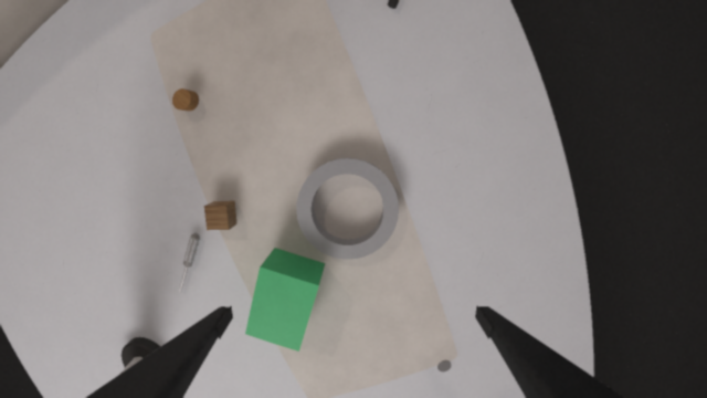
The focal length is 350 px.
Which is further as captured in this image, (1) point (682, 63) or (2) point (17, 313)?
(1) point (682, 63)

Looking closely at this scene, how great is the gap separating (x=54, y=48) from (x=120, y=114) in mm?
188

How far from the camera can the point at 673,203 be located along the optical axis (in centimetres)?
101.7

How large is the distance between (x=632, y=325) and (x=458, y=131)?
1431mm

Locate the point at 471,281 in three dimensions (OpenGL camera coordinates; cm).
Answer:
(14.2, -9.9, -40.5)

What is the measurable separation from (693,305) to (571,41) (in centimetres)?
139.5

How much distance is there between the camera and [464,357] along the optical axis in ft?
1.39

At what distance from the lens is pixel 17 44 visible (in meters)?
0.42

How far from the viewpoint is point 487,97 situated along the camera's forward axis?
0.37 metres

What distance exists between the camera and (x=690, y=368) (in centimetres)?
116.5

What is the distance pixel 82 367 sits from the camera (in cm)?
45.4

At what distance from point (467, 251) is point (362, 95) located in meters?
0.21

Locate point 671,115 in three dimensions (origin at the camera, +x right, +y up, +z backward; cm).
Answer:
(123.2, 32.3, -95.8)

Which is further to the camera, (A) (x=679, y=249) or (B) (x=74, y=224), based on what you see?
(A) (x=679, y=249)

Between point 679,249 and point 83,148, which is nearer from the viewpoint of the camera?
point 83,148

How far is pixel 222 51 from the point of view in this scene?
0.36m

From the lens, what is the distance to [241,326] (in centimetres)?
42.3
